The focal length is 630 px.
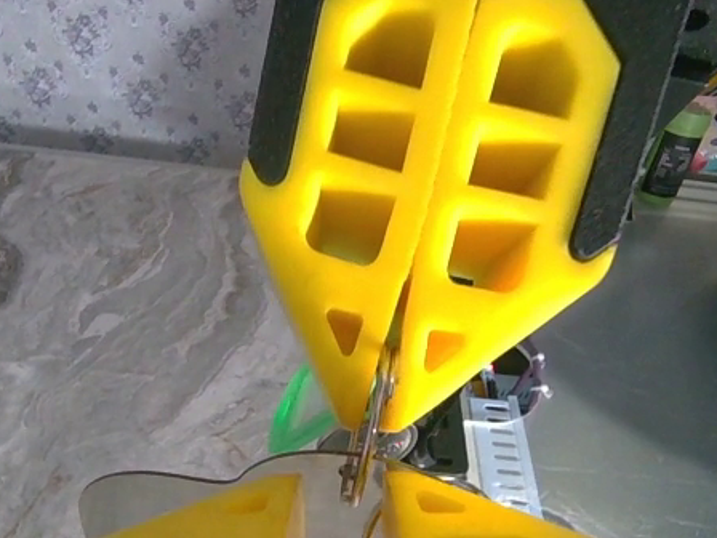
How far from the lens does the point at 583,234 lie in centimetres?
8.2

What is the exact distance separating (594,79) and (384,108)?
1.06 inches

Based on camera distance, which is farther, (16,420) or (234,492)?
(16,420)

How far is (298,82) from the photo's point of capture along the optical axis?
8.1 cm

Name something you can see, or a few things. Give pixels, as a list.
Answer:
- ring [364,452]

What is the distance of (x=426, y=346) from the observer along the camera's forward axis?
8.5 cm

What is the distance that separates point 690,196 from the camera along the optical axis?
757 millimetres

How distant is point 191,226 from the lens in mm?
592

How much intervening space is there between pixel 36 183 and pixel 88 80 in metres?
0.148

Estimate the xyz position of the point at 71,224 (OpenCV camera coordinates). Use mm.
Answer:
(-266, -41, 569)

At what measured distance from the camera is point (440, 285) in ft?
0.274

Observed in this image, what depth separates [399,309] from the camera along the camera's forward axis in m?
0.085

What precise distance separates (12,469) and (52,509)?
0.042 meters

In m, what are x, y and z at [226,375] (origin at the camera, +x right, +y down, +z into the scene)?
(-0.100, 0.080, 0.470)

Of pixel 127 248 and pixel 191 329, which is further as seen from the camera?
pixel 127 248

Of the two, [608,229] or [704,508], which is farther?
[704,508]

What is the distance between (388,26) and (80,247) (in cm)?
52.9

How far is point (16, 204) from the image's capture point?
582 millimetres
